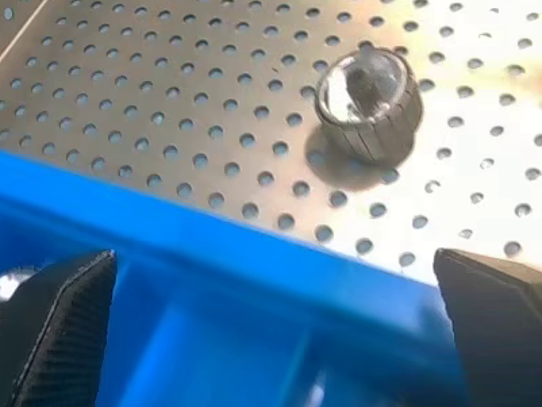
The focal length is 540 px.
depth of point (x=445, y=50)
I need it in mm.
226 mm

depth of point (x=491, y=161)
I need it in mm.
199 mm

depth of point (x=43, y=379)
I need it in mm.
64 mm

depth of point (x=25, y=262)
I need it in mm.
174 mm

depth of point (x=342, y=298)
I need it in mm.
117 mm

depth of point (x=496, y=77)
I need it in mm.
215 mm

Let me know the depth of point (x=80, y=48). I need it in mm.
266 mm

